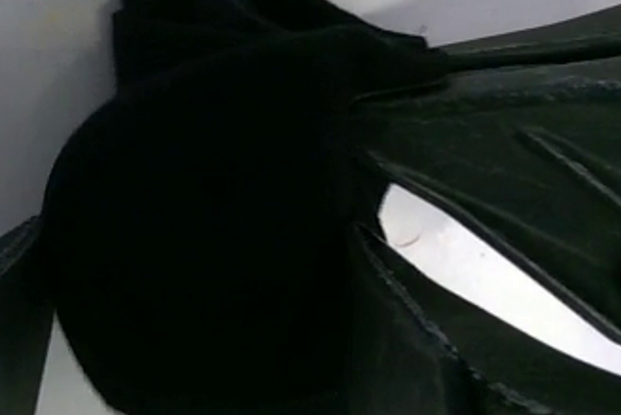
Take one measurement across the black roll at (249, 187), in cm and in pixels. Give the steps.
Real span ~ 5.4 cm
Opposite edges: (71, 138), (348, 215)
Span in pixels = sqrt((348 - 71)**2 + (215 - 138)**2) = 288 px
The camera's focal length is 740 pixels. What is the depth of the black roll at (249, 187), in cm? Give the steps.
Depth = focal length * real span / span in pixels = 740 * 5.4 / 288 = 13.9 cm
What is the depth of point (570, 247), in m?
0.153
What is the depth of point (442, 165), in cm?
14.8
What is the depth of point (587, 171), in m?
0.140
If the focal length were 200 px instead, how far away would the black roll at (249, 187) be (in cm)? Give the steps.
Depth = focal length * real span / span in pixels = 200 * 5.4 / 288 = 3.8 cm
